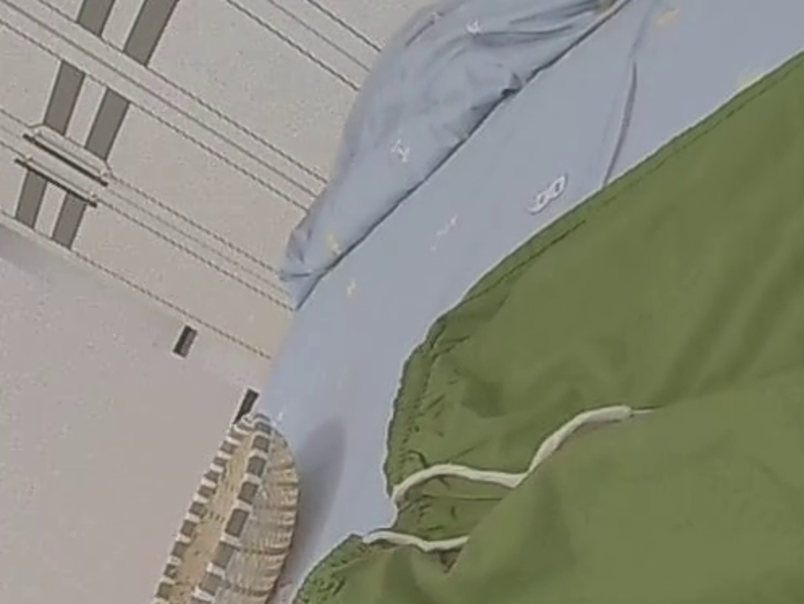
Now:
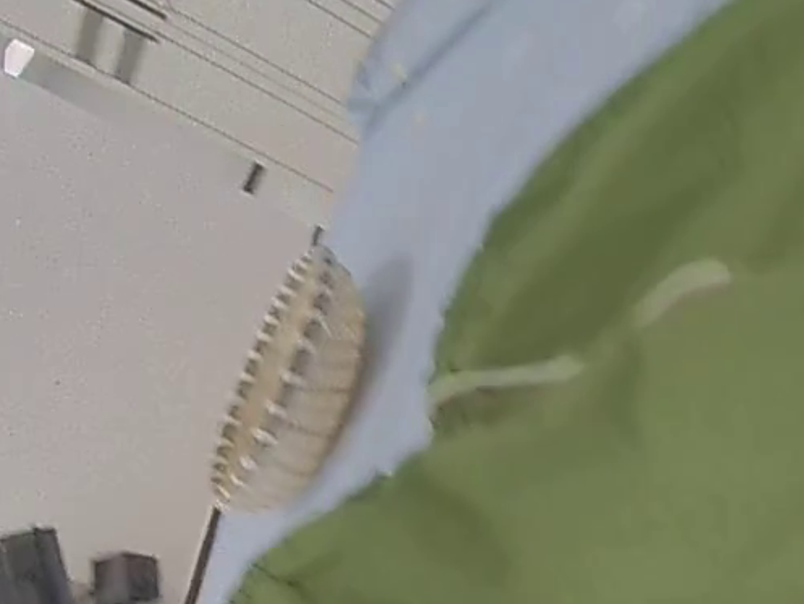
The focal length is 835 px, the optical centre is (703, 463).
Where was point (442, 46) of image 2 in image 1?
[373, 221]
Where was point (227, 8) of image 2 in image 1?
[166, 177]
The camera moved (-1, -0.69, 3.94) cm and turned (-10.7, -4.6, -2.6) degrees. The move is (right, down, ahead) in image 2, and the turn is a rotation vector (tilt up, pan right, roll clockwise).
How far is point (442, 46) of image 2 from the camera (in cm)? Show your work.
Same point in image 1: (373, 221)
Lens distortion: too large to triangulate
Depth ≈ 104.2 cm
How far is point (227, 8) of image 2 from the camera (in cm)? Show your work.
Same point in image 1: (166, 177)
Lens distortion: too large to triangulate
Depth ≈ 161.9 cm
